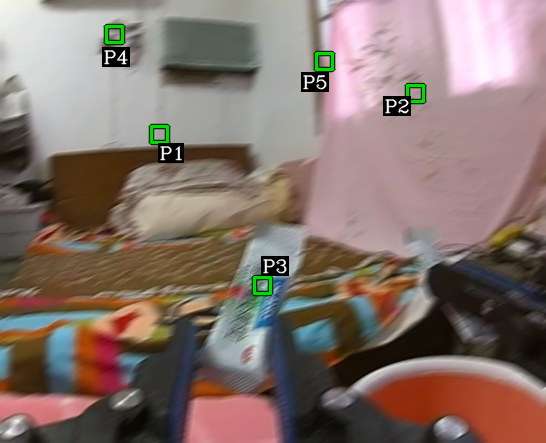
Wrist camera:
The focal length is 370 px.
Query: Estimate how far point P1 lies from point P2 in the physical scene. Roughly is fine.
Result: 1.8 m.
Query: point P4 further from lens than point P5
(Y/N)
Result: Y.
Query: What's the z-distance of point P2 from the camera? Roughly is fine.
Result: 1.3 m.
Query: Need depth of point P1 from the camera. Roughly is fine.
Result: 2.5 m.
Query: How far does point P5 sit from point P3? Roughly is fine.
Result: 2.0 m.
